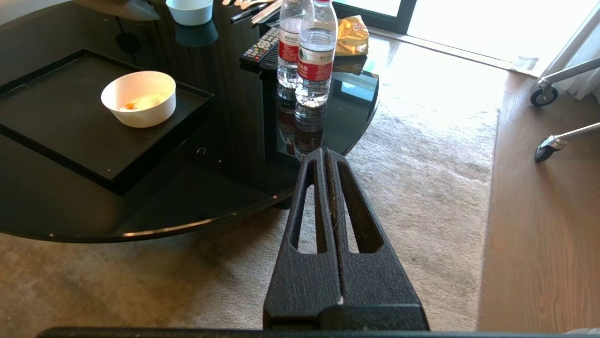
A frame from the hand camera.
Out of the tray at x=57, y=119 and the grey rug at x=186, y=280, which is closer in? Reply in plain English.

I'd say the tray.

Looking at the picture, what's the actual width of the white dish at x=138, y=85? Reply in plain English.

121 mm, roughly.

Distance of the white dish at x=138, y=85 from the lens? Reply in plain English.

The white dish at x=138, y=85 sits about 551 mm away.

